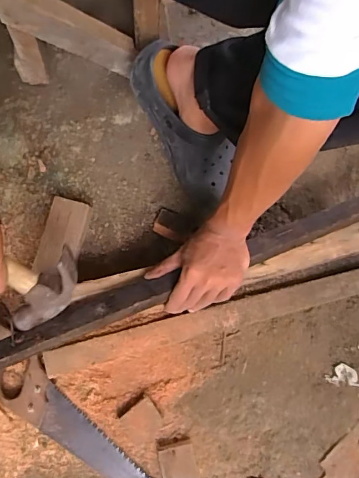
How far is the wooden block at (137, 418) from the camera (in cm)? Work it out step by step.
Edges: (155, 404), (125, 435)
Physical span ≈ 6.2 cm
Span in the image = √((155 - 125)² + (435 - 404)²) = 43 px
Focal length ≈ 420 px
Depth = focal length · physical span / span in the image = 420 · 6.2 / 43 = 60.6 cm
